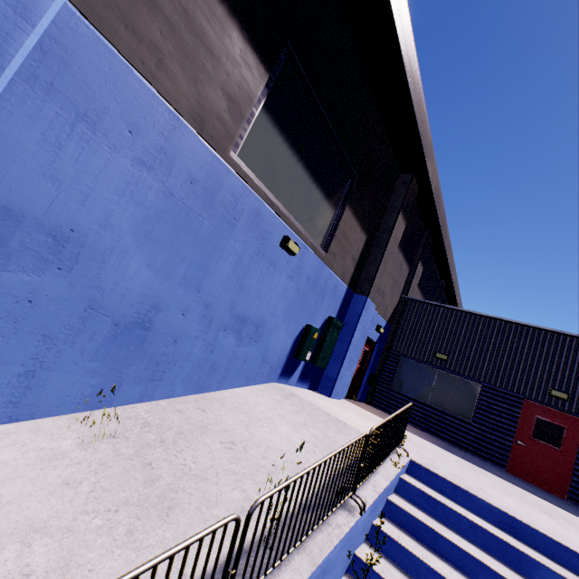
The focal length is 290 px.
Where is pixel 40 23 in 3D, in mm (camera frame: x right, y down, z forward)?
(-2320, -2481, 2695)

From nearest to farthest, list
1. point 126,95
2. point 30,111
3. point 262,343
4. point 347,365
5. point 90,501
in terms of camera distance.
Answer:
point 90,501, point 30,111, point 126,95, point 262,343, point 347,365

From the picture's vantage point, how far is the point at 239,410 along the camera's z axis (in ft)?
18.0

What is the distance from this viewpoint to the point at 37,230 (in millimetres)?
3367

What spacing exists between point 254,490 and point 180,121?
5.18 m

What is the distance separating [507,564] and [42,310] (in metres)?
7.01

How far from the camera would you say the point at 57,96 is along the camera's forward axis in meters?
3.26

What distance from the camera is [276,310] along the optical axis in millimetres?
7020

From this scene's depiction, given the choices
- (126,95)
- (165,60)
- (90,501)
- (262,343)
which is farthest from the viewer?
(262,343)

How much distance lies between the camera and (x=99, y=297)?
400 centimetres

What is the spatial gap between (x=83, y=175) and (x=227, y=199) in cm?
222

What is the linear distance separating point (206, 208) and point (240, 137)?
4.88 ft

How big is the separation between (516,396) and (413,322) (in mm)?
4261

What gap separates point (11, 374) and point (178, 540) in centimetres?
276

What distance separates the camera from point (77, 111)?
11.2ft

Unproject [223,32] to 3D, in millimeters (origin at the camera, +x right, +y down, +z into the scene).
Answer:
(-1033, -4053, 4559)

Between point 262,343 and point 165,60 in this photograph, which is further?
point 262,343

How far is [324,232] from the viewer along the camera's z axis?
8109 millimetres

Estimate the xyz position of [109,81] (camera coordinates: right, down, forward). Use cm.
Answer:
(-223, -257, 358)

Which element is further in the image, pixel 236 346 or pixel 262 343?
pixel 262 343

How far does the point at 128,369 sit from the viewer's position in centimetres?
454

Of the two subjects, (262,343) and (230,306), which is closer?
(230,306)

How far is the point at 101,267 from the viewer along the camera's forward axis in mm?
3953
